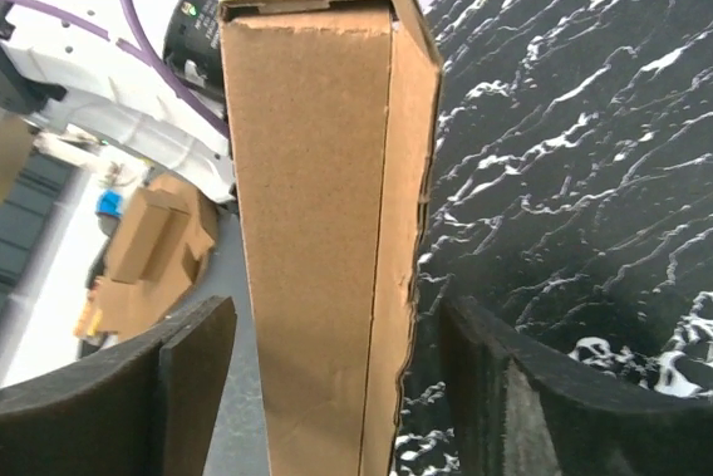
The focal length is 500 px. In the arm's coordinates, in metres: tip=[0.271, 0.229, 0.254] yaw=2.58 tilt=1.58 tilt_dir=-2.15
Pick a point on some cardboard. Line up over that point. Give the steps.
Cardboard: at (332, 87)
Spot straight below the gripper: (642, 465)
Error right in the image ≈ 0.057 m, after correcting for the viewing angle (in raw pixels, the point is left of the landing spot)
Error up in the image ≈ -0.009 m, after correcting for the viewing angle (in raw pixels, the point is above the landing spot)
Image right, in the arm's axes = (cos(yaw), sin(yaw)) = (cos(2.58), sin(2.58)) = (-0.846, 0.533)
Image up, in the arm's axes = (-sin(yaw), cos(yaw)) = (-0.533, -0.846)
Move = error right * image right + error up * image up = 0.057 * (-0.846, 0.533) + (-0.009) * (-0.533, -0.846) = (-0.043, 0.038) m
Target = tip + move = (0.271, 0.229) + (-0.043, 0.038) = (0.228, 0.267) m
Length of the move = sqrt((-0.043)^2 + 0.038^2) = 0.057 m
Already lined up (within 0.02 m)? 0.057 >= 0.02, so no
